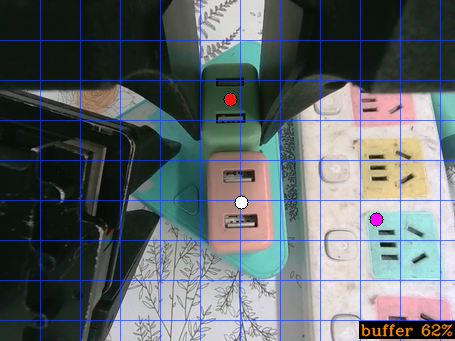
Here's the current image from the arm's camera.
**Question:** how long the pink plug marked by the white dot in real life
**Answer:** approx. 39 millimetres

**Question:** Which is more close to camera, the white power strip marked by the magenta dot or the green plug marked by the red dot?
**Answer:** the green plug

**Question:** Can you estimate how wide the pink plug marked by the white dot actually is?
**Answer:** approx. 25 millimetres

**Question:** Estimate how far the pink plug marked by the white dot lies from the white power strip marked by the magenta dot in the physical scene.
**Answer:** approx. 86 millimetres

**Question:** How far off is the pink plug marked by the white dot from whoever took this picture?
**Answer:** approx. 108 millimetres

